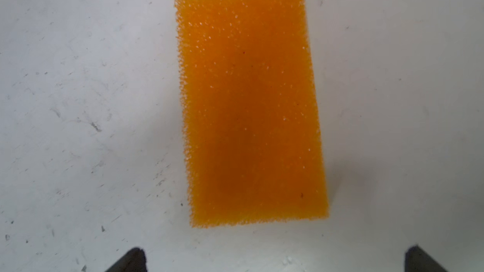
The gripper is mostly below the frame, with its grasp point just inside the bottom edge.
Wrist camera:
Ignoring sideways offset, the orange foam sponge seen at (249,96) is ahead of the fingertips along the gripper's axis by 5.7 cm.
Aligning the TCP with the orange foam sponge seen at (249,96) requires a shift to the left.
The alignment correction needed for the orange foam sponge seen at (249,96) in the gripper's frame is 1.4 cm left and 3.7 cm up.
